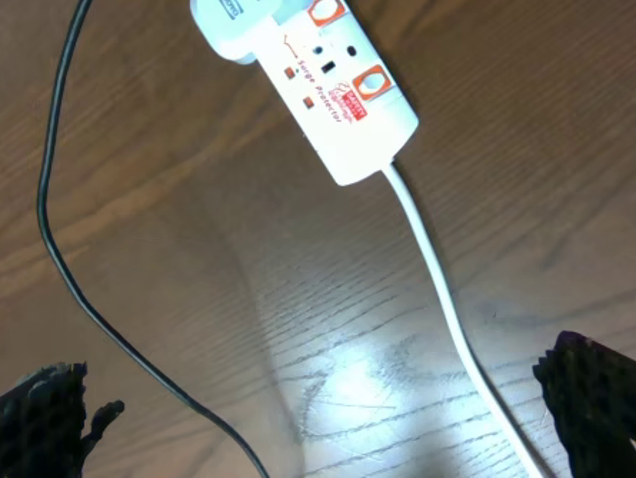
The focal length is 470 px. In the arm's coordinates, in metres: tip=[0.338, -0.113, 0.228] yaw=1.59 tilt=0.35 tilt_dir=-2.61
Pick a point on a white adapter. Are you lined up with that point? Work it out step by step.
White adapter: at (270, 12)
Where the gripper would land: (358, 227)
Error right in the image ≈ -0.049 m
Error up in the image ≈ 0.129 m
Image right, in the arm's axes = (cos(yaw), sin(yaw)) = (cos(1.59), sin(1.59)) = (-0.019, 1.000)
Image up, in the arm's axes = (-sin(yaw), cos(yaw)) = (-1.000, -0.019)
Move = error right · image right + error up · image up = -0.049 · (-0.019, 1.000) + 0.129 · (-1.000, -0.019) = (-0.128, -0.051) m
Target = tip + move = (0.338, -0.113) + (-0.128, -0.051) = (0.210, -0.164) m
Distance to move = √((-0.128)² + (-0.051)²) = 0.138 m
Lined up (within 0.02 m)? 0.138 ≥ 0.02, so no
